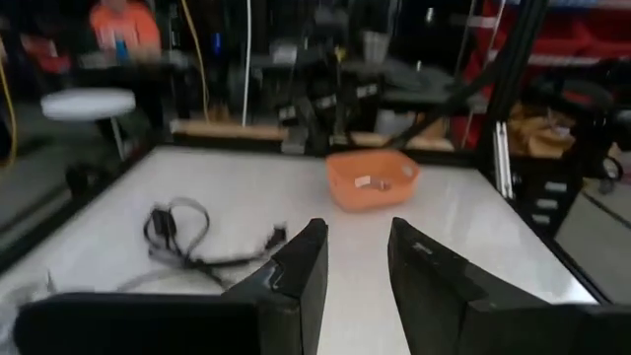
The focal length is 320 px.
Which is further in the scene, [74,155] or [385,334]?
[74,155]

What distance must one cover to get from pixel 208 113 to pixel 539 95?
2.177 metres

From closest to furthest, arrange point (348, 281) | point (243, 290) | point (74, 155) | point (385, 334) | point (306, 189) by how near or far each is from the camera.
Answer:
point (243, 290) < point (385, 334) < point (348, 281) < point (306, 189) < point (74, 155)

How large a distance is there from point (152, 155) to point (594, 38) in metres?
2.452

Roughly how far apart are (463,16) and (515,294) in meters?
2.627

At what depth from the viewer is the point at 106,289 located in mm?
360

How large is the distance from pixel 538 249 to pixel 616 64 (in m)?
0.628

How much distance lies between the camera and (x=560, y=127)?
1.208 m

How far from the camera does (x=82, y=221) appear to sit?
464mm

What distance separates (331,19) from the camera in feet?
1.661

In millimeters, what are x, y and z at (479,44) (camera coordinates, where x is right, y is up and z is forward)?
(1013, 856, 1988)

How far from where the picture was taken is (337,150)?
0.718 m

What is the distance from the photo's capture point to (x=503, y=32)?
1841 millimetres

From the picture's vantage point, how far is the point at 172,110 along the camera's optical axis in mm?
2215

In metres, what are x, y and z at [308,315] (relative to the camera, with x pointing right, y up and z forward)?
(-0.002, -0.028, 0.067)

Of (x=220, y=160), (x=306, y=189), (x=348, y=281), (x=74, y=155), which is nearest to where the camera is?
(x=348, y=281)

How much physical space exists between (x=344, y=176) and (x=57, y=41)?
2.233m

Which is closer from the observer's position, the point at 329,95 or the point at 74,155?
the point at 329,95

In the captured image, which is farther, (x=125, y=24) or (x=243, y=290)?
(x=125, y=24)

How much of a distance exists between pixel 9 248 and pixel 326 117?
463 mm

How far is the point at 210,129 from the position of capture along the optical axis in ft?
2.620

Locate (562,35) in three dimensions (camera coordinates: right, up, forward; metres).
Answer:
(1.484, 0.882, 1.919)

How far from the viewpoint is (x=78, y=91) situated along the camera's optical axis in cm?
183.1
